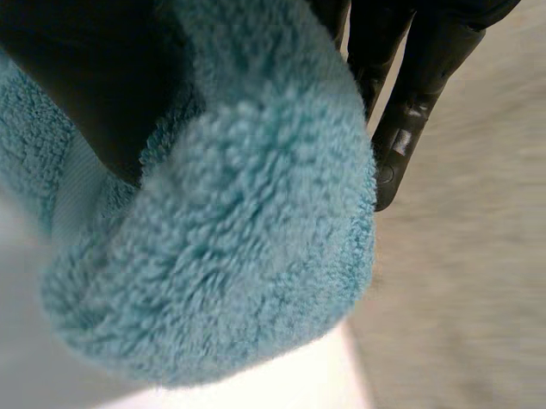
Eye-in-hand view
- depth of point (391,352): 55 cm
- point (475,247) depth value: 52 cm
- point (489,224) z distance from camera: 51 cm
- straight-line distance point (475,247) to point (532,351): 15 cm
